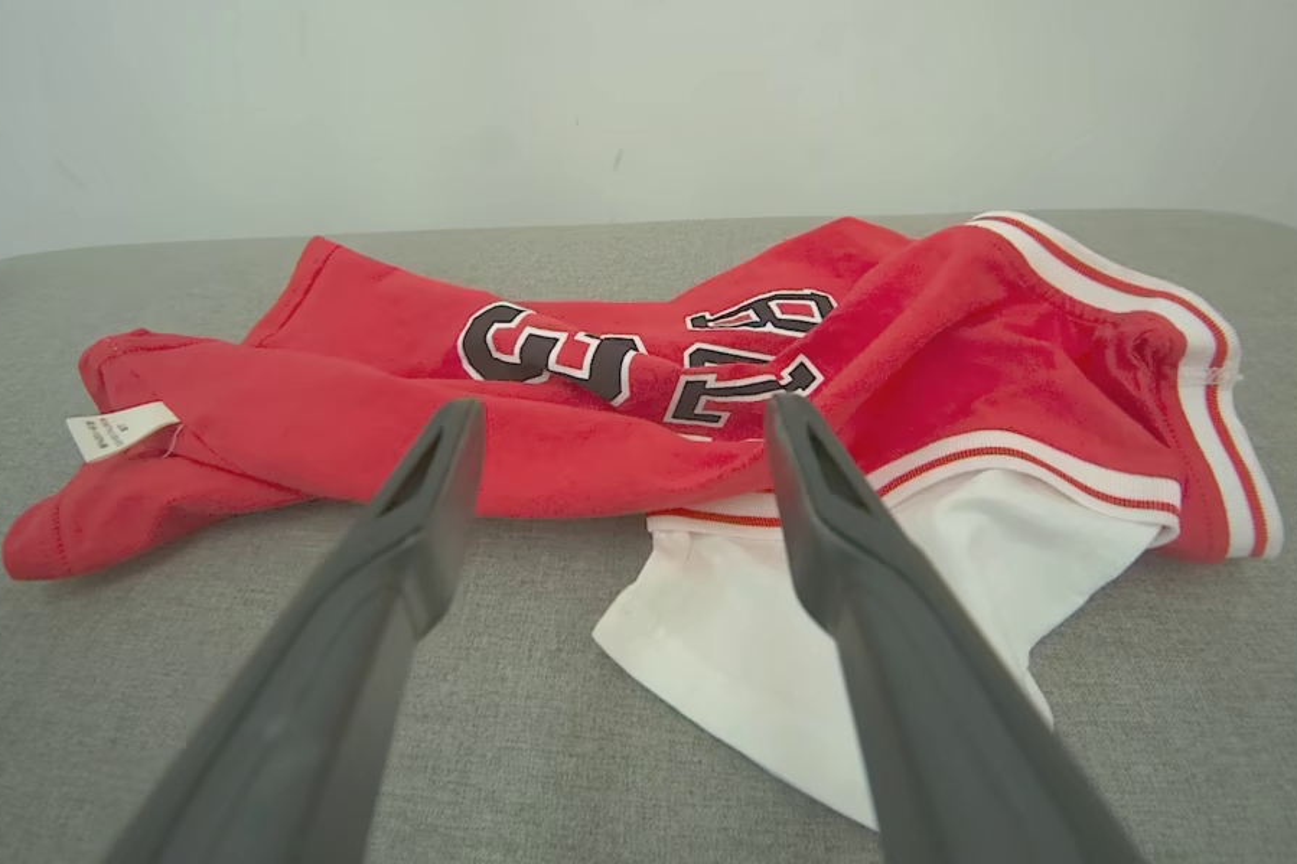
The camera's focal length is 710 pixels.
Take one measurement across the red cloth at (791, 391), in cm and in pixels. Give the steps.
Physical size ≈ 41.1 cm
Edges: (97, 402), (1230, 385)
Size in the image = √((1230 − 97)² + (402 − 385)²) = 1133 px
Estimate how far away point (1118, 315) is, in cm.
21.2
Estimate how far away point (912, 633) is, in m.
0.07
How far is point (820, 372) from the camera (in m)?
0.24
